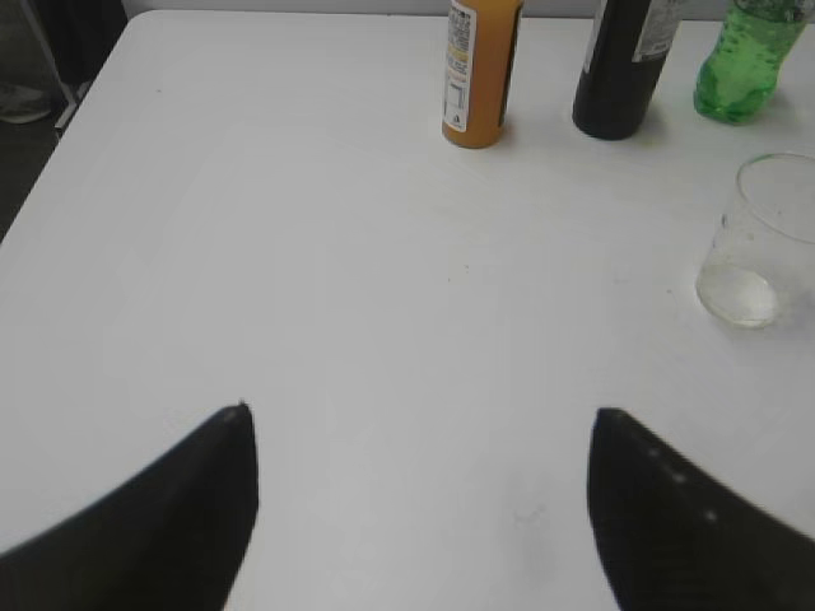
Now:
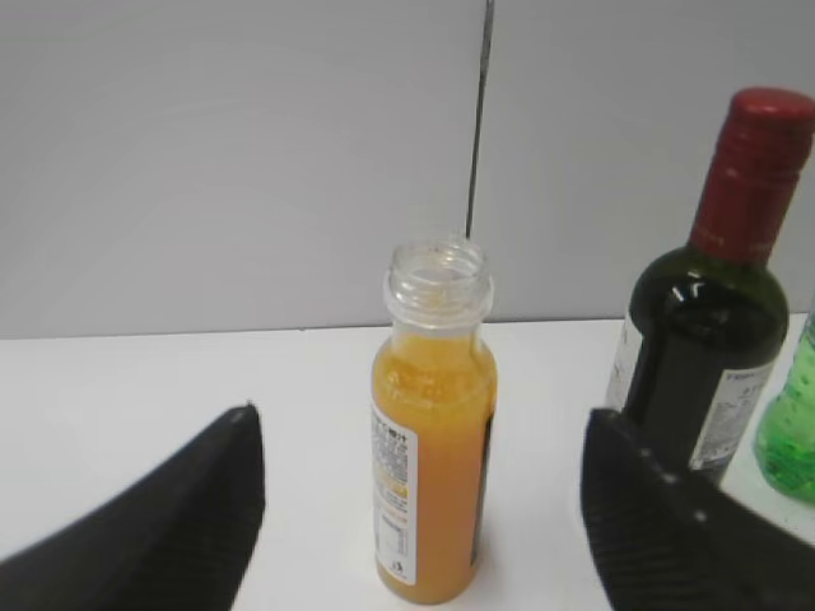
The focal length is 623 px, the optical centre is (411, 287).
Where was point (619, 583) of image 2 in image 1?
on the gripper
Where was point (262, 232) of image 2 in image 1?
out of view
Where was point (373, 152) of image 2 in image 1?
out of view
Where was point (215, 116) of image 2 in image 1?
out of view
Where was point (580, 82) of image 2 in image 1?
out of view
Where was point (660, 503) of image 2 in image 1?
on the gripper
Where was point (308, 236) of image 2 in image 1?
out of view
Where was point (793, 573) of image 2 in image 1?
on the gripper
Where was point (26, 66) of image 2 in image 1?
out of view
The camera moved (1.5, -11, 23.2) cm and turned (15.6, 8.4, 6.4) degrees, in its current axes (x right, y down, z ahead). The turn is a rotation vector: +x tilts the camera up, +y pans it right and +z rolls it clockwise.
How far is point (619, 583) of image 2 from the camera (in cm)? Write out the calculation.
Match in image 1: it moves with the camera, so can't triangulate
Estimated depth ≈ 10.2 cm
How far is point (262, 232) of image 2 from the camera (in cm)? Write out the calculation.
Match in image 1: out of view, so can't triangulate
Estimated depth ≈ 43.7 cm
